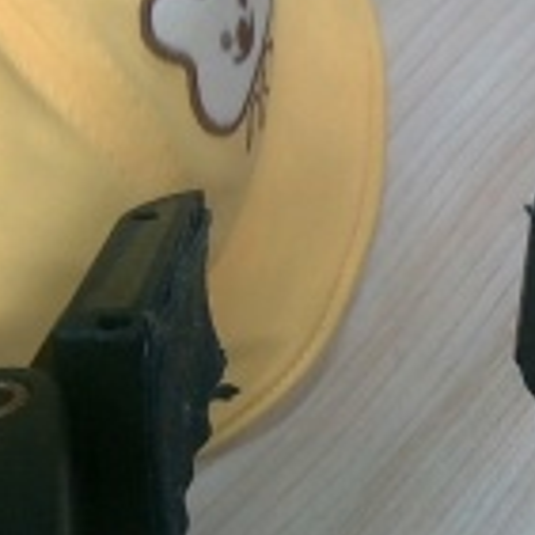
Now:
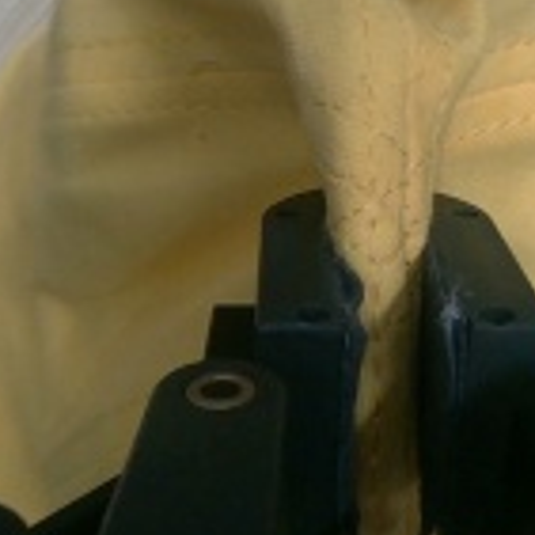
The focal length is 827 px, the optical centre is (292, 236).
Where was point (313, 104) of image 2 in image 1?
moved
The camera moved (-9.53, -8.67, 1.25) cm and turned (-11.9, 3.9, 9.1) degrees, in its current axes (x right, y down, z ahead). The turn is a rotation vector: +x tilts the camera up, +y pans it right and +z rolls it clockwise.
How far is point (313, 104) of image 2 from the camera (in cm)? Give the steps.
In image 1: it moved, so can't triangulate
Depth ≈ 9.3 cm
